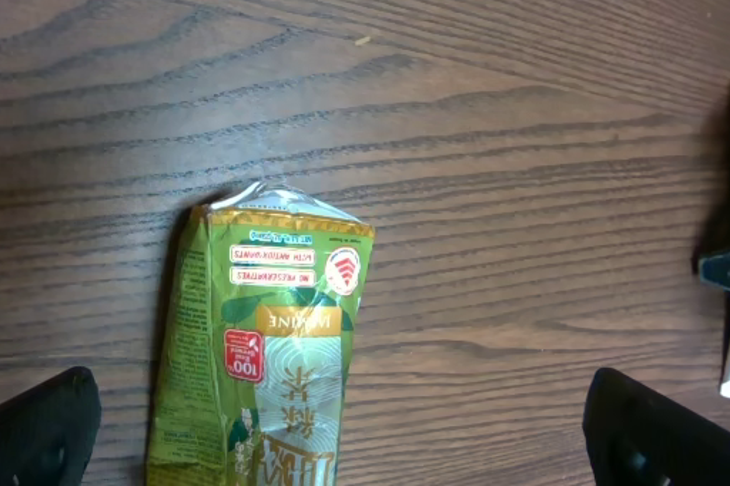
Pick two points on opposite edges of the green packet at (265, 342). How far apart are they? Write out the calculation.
Actual span ≈ 5.6 cm
Edges: (167, 327), (349, 356)
Apparent span = √((349 - 167)² + (356 - 327)²) = 184 px
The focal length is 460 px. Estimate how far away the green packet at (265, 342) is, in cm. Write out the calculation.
Depth = focal length × actual span / apparent span = 460 × 5.6 / 184 = 14.0 cm
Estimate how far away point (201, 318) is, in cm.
13.3
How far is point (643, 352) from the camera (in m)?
0.278
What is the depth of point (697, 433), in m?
0.067
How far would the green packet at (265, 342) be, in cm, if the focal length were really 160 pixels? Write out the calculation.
Depth = focal length × actual span / apparent span = 160 × 5.6 / 184 = 4.9 cm
